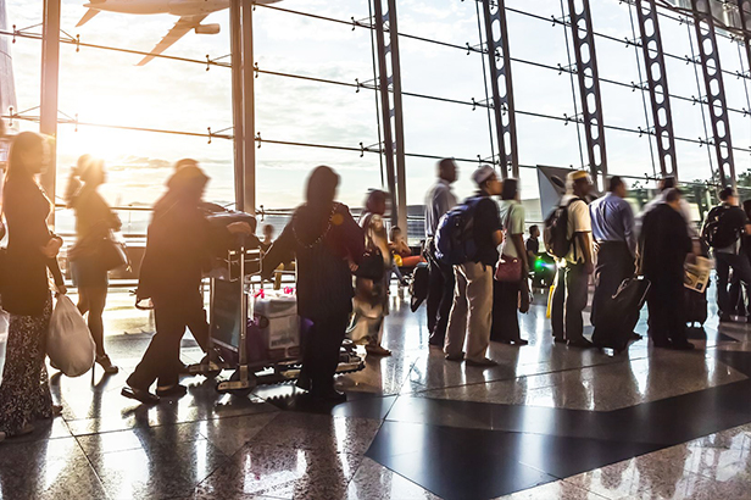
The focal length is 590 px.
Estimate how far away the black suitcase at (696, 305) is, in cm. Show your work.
Edge pixels: (691, 290), (692, 325)
Actual size: about 31.0 cm
Apparent size = sqrt((692 - 691)^2 + (325 - 290)^2) = 35 px
Depth = focal length * actual size / apparent size = 590 * 31.0 / 35 = 522.6 cm
